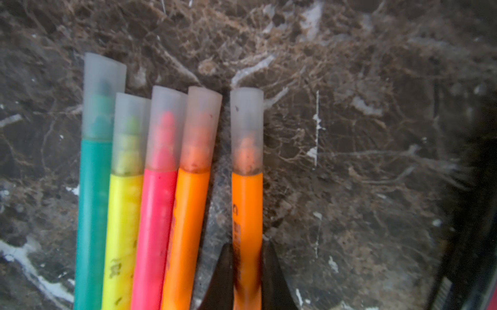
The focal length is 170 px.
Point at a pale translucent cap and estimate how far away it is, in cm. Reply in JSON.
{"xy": [104, 82], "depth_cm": 8.2}
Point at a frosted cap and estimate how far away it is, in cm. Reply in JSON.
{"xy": [168, 111], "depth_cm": 8.0}
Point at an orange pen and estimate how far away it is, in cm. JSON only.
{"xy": [204, 99], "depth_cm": 7.9}
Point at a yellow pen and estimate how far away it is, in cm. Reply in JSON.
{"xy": [132, 106], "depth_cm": 7.9}
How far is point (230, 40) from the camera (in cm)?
8.4
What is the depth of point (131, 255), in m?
0.09
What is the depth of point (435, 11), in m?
0.08
